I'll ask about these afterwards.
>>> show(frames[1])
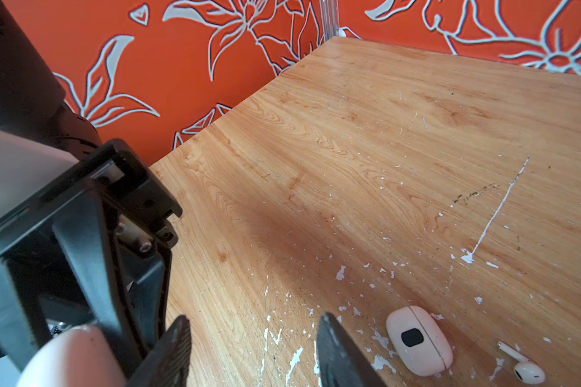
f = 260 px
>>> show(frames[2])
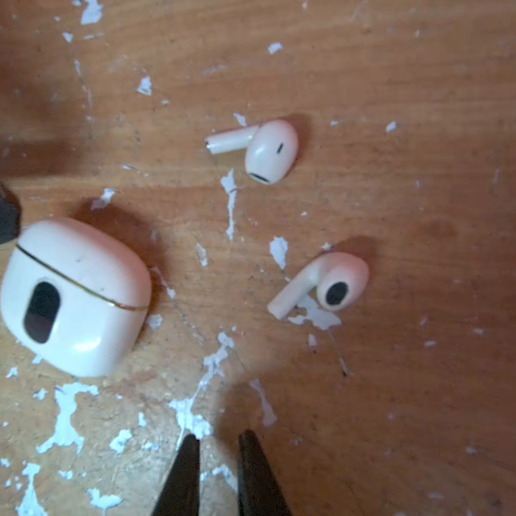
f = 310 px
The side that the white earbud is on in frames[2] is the right.
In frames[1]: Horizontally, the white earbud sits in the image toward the right.
